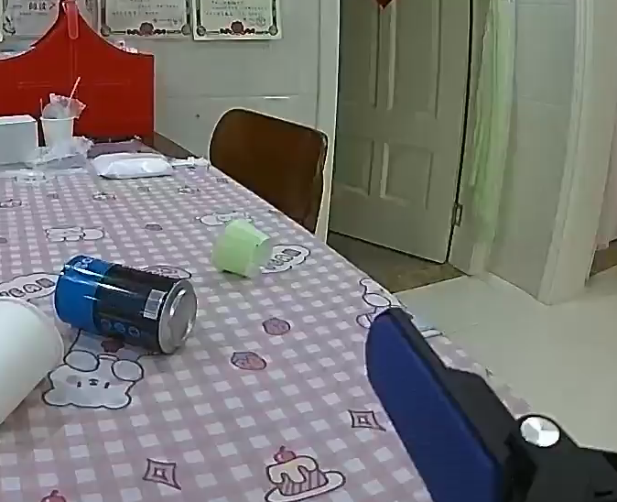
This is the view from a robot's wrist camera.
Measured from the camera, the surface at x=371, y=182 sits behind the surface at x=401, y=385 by 2.63 m.
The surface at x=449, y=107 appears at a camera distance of 2.41 m.
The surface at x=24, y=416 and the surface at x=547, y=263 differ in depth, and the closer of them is the surface at x=24, y=416.
